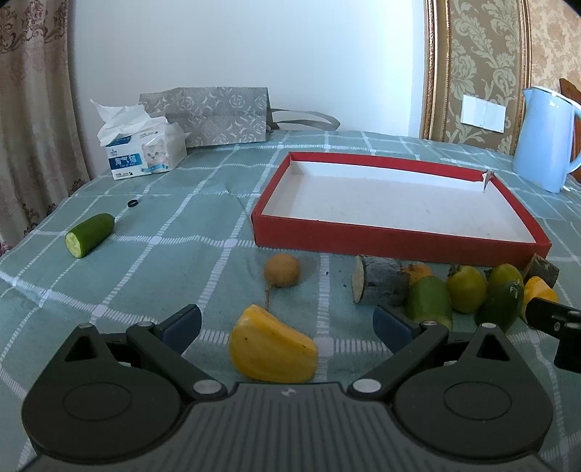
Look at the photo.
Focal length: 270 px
[request] how far the red tray at pixel (x=391, y=242) from the small brown fruit at pixel (x=282, y=271)
I need it in centimetres. Leave out the unit.
[reply] 9.8
[request] Using depth, how far is the grey paper bag at pixel (x=218, y=114) from the tissue box at pixel (x=145, y=154) in centimetres? Leave out the unit.
[reply] 18.0
[request] depth of the tissue box at pixel (x=145, y=154)
I need it in centimetres. Leave out the unit.
[reply] 40.9
[request] What's the distance between point (x=194, y=466) and point (x=135, y=188) in centimetres? Leave out the unit.
[reply] 43.9
[request] Give me the depth of the small brown fruit at pixel (x=282, y=271). I need it in centimetres. Leave out the unit.
[reply] 20.1
[request] Please verify whether the lens is less than 30 centimetres from point (x=325, y=264). Reply YES or NO.
[reply] YES
[request] Need depth of the grey paper bag at pixel (x=218, y=114) from the camera. I need it in centimetres. Leave out the unit.
[reply] 50.6
